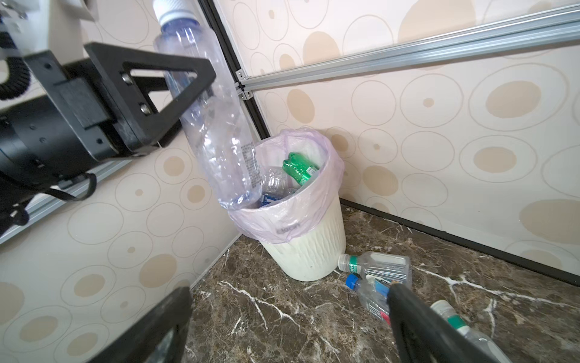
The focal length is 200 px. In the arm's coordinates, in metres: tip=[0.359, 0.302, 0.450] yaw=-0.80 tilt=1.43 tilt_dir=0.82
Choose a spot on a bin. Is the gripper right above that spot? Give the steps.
Bin: at (309, 251)
Where the gripper would land: below the image
Gap right in the image ~ -0.049 m
Gap up in the image ~ 0.238 m
Image right, in the arm's axes = (cos(yaw), sin(yaw)) = (cos(-0.80), sin(-0.80)) = (0.697, -0.717)
Image up, in the arm's axes = (-sin(yaw), cos(yaw)) = (0.717, 0.697)
Move = gap right * image right + gap up * image up = -0.049 * (0.697, -0.717) + 0.238 * (0.717, 0.697) = (0.136, 0.201) m
New position = tip + move = (0.359, 0.302) + (0.136, 0.201) = (0.495, 0.503) m
Distance to move = sqrt(0.136**2 + 0.201**2) = 0.243 m
Lined up (within 0.02 m)? 0.243 >= 0.02, so no
